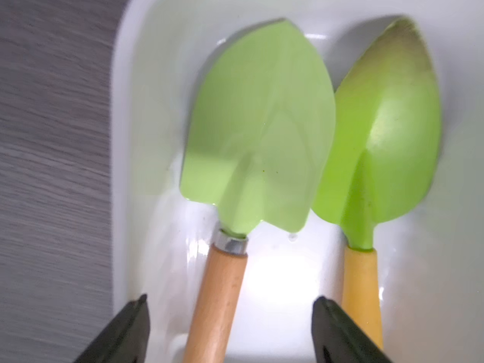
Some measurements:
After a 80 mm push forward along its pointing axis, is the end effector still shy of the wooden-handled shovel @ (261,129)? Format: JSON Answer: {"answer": false}
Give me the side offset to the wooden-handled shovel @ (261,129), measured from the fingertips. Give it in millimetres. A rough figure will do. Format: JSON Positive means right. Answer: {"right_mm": 18}
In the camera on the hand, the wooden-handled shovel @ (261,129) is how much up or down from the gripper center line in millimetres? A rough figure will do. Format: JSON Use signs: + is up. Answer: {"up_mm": 48}
